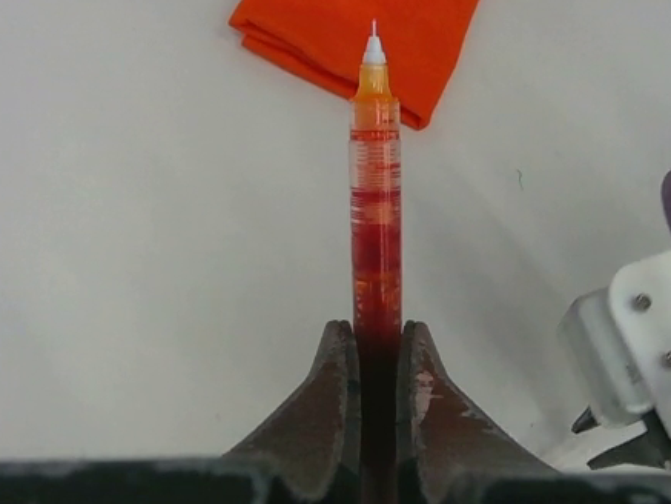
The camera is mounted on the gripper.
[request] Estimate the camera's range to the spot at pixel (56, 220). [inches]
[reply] 15.6 inches
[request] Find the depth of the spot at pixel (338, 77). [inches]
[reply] 17.9 inches
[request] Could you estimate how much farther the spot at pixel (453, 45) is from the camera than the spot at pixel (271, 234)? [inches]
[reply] 2.6 inches
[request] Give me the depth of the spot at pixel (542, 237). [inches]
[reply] 17.6 inches
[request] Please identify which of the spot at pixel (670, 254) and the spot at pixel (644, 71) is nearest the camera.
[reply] The spot at pixel (670, 254)
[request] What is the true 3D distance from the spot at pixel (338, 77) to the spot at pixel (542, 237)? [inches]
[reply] 7.0 inches
